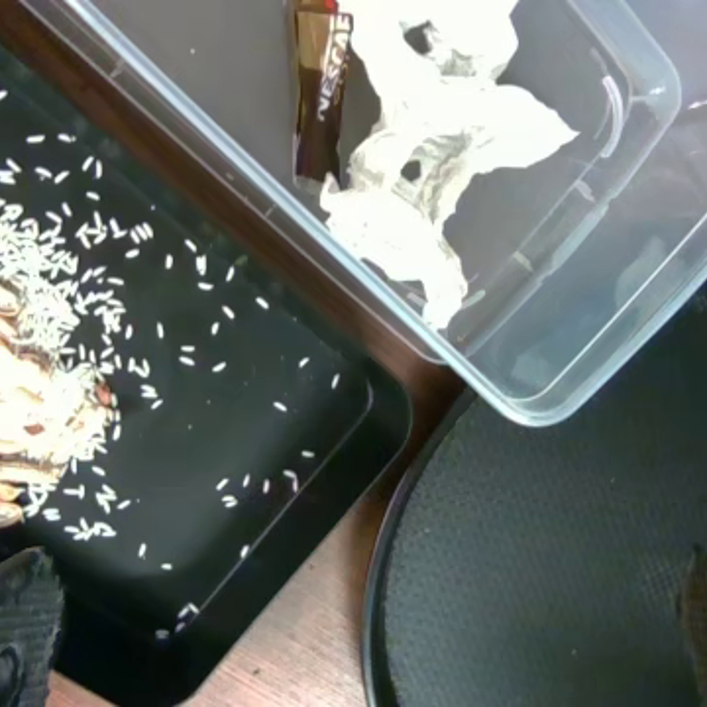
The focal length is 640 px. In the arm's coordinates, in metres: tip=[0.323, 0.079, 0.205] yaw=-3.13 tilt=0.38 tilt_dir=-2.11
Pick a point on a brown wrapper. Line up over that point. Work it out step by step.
Brown wrapper: at (317, 99)
Going straight down, the gripper lands at: (283, 367)
Error right in the image ≈ 0.010 m
Error up in the image ≈ 0.114 m
Image right, in the arm's axes = (cos(yaw), sin(yaw)) = (cos(-3.13), sin(-3.13)) = (-1.000, -0.012)
Image up, in the arm's axes = (-sin(yaw), cos(yaw)) = (0.012, -1.000)
Move = error right × image right + error up × image up = 0.010 × (-1.000, -0.012) + 0.114 × (0.012, -1.000) = (-0.009, -0.114) m
New position = tip + move = (0.323, 0.079) + (-0.009, -0.114) = (0.314, -0.035) m
Length of the move = √((-0.009)² + (-0.114)²) = 0.114 m
Lined up to begin with (within 0.02 m)? 0.114 ≥ 0.02, so no
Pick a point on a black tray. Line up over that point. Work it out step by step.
Black tray: at (220, 435)
Going straight down, the gripper lands at: (283, 367)
Error right in the image ≈ -0.030 m
Error up in the image ≈ -0.032 m
Image right, in the arm's axes = (cos(yaw), sin(yaw)) = (cos(-3.13), sin(-3.13)) = (-1.000, -0.012)
Image up, in the arm's axes = (-sin(yaw), cos(yaw)) = (0.012, -1.000)
Move = error right × image right + error up × image up = -0.030 × (-1.000, -0.012) + (-0.032) × (0.012, -1.000) = (0.030, 0.032) m
New position = tip + move = (0.323, 0.079) + (0.030, 0.032) = (0.353, 0.111) m
Length of the move = √(0.030² + 0.032²) = 0.044 m
Lined up to begin with (within 0.02 m)? 0.044 ≥ 0.02, so no
